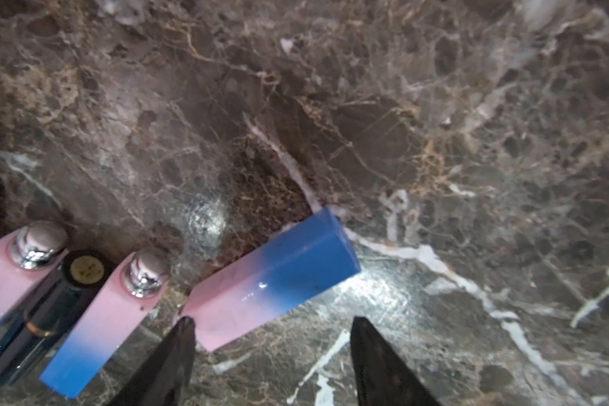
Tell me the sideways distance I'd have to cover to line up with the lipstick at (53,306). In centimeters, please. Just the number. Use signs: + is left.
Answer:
8.8
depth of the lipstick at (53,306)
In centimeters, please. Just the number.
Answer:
10.4
